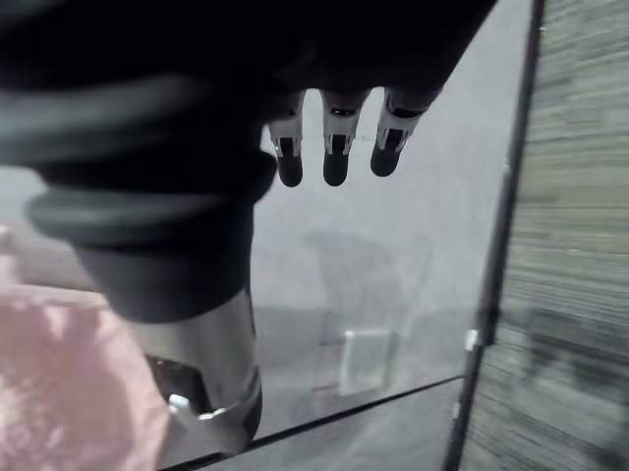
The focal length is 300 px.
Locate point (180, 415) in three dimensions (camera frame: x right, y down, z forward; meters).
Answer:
(-0.036, 0.048, 0.082)

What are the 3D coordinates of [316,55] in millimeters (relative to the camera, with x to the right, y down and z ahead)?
(2, -34, 52)

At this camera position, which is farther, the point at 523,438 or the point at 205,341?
the point at 523,438

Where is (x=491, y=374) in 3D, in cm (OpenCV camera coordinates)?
(30.2, 21.0, 48.3)

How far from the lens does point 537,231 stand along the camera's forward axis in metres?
0.516

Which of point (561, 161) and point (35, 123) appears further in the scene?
point (561, 161)

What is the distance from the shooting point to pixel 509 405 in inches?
20.66

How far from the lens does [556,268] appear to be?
548mm

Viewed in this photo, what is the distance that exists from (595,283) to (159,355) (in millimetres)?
684

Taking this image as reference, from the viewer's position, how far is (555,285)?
0.545 metres

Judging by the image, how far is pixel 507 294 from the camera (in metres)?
0.484

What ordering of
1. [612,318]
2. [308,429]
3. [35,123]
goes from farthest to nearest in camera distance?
1. [612,318]
2. [308,429]
3. [35,123]

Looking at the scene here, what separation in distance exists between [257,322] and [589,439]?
61.4cm

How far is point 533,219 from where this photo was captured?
0.507 metres

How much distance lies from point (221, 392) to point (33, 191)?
0.186 meters

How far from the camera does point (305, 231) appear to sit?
0.905 feet

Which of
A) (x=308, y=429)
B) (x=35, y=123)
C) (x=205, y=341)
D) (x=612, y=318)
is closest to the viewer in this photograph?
(x=35, y=123)

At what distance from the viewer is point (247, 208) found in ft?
0.198

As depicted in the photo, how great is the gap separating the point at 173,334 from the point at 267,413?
0.820ft

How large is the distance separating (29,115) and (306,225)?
0.788 feet

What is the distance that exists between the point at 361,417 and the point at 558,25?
0.730 meters

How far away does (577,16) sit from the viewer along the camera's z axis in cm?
55.2
